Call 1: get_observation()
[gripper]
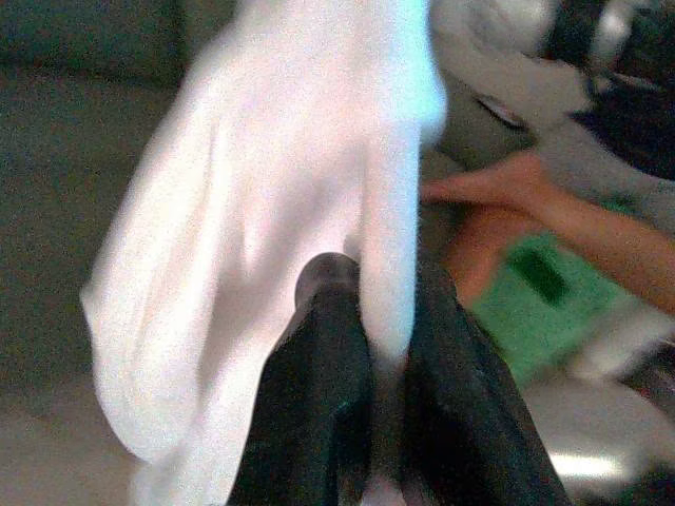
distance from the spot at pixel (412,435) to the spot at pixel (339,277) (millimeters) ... 28
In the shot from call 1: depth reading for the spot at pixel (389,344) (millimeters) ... 65
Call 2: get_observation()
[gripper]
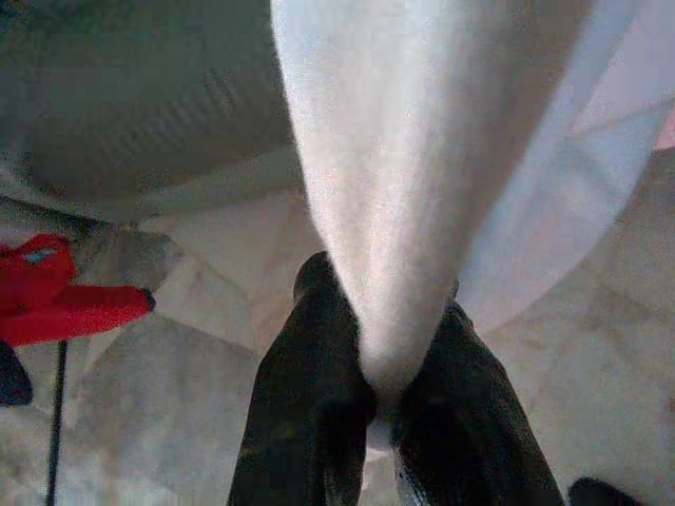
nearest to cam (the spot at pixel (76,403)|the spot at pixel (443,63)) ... spot at pixel (443,63)
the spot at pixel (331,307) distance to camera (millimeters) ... 64
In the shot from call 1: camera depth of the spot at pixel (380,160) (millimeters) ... 66
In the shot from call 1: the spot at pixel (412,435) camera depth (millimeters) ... 64
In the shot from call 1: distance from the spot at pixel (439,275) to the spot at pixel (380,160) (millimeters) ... 24
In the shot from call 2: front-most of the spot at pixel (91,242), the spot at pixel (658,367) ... spot at pixel (658,367)
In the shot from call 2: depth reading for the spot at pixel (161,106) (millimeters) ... 448
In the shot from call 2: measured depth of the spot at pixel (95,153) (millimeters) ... 499
